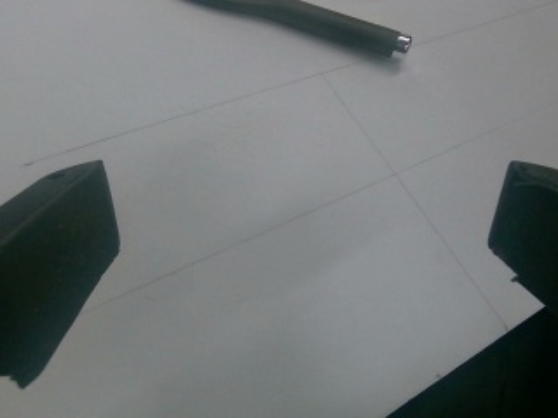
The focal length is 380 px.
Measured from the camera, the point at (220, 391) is 17.3 cm away.
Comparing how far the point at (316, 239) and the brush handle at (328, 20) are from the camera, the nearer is the point at (316, 239).
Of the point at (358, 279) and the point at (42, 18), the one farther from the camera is the point at (42, 18).
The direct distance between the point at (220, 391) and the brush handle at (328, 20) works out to 25.5 cm.
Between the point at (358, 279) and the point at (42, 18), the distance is 27.3 cm.
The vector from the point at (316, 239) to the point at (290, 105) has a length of 9.7 cm.
